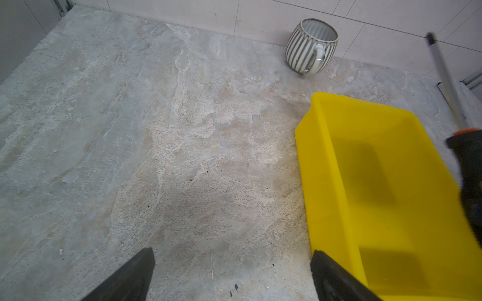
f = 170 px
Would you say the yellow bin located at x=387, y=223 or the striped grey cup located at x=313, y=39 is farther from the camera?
The striped grey cup sits farther back.
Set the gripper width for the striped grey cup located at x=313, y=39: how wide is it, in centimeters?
roughly 9.1 cm
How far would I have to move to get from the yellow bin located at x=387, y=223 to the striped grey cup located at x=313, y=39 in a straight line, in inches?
Looks like 12.3 in.
